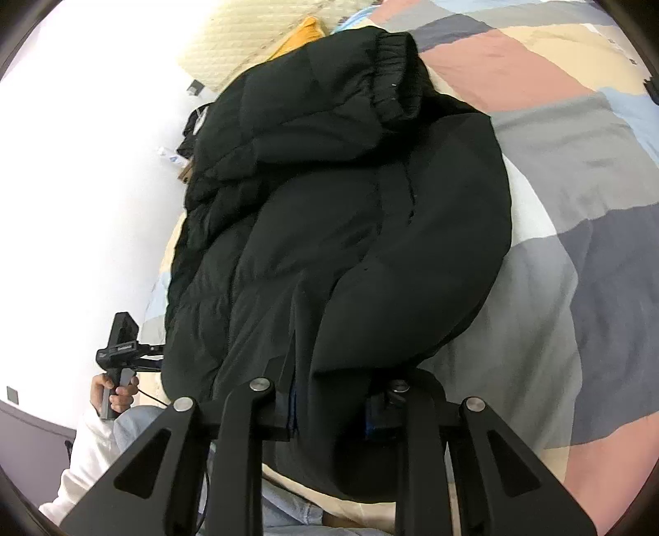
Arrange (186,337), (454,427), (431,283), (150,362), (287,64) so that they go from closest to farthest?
1. (454,427)
2. (431,283)
3. (287,64)
4. (186,337)
5. (150,362)

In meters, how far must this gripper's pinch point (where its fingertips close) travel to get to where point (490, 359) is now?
0.107

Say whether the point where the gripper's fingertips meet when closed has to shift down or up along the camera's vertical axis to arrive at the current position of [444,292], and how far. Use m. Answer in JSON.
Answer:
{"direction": "up", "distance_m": 0.028}

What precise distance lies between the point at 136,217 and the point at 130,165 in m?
0.334

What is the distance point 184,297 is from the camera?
37.8 cm

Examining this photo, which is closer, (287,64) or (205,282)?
(287,64)

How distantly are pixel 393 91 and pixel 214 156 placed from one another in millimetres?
234

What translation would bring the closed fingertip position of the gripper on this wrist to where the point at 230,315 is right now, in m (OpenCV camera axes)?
(-0.104, 0.010, 0.126)

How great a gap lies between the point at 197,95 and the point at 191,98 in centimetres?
5.0

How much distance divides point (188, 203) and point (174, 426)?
40.9cm

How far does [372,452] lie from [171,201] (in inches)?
64.09

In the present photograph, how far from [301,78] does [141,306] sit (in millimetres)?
1401

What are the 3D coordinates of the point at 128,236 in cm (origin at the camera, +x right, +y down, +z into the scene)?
(-110.2, -19.1, 108.0)

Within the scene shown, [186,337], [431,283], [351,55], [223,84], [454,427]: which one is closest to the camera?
[454,427]

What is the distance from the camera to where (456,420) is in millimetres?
66

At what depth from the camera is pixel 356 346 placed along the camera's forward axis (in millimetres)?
90

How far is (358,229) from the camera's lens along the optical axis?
0.190 m

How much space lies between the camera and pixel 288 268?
215mm

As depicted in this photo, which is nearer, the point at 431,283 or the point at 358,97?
the point at 431,283

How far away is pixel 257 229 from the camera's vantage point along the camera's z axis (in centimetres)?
27.2

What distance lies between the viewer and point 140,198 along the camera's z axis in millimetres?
1136

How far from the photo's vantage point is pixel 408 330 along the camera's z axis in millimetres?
95

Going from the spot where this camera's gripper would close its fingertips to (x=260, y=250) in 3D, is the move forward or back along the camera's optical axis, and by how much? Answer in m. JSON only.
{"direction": "forward", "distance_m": 0.122}

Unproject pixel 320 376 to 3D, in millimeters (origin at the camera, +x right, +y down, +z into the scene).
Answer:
(-3, 38, 86)

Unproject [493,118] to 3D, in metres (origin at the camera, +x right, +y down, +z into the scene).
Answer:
(0.165, -0.152, 0.178)

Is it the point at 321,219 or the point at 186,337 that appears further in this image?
the point at 186,337

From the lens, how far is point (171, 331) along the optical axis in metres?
0.361
